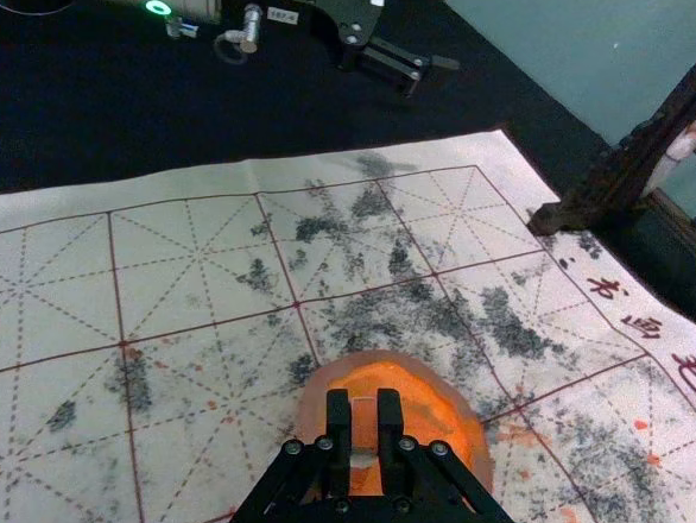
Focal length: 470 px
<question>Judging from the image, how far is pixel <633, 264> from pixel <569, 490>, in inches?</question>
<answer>About 7.7 inches apart.</answer>
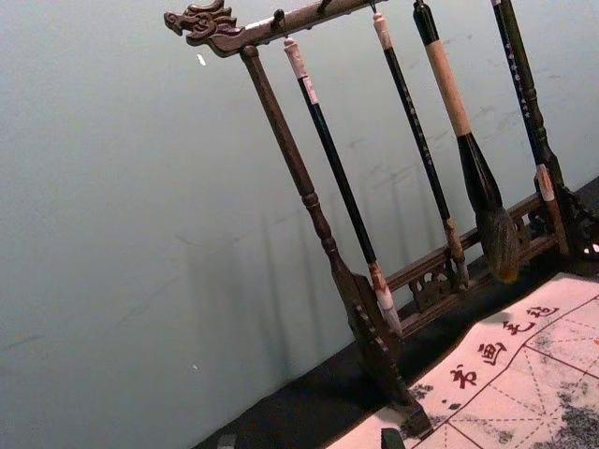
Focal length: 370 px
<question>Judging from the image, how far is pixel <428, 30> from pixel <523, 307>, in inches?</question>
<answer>About 8.0 inches apart.</answer>
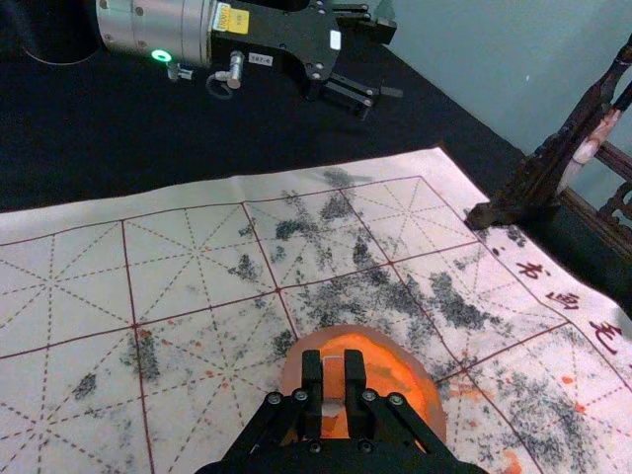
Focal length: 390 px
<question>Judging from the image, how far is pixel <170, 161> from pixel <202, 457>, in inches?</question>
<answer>About 10.4 inches apart.</answer>
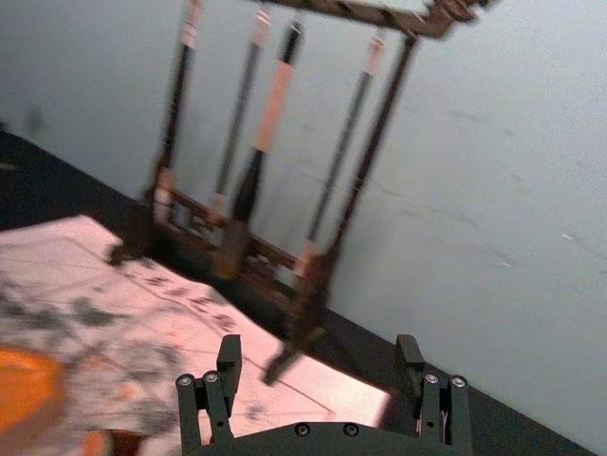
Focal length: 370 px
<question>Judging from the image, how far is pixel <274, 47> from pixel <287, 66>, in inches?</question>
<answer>About 7.2 inches apart.</answer>
